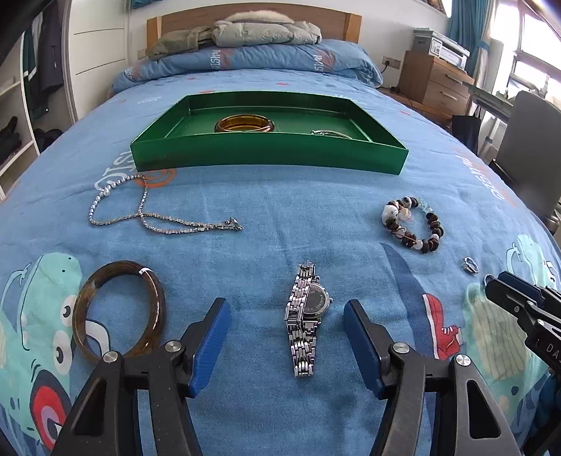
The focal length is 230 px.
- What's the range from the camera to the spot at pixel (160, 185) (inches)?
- roughly 7.6 in
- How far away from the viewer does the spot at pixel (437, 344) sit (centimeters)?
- roughly 10.4 cm
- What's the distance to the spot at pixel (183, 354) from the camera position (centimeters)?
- roughly 6.7 cm
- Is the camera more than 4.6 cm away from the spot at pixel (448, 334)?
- yes
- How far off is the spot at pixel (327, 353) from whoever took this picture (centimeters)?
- roughly 10.4 cm
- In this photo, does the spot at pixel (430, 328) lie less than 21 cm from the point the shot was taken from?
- yes
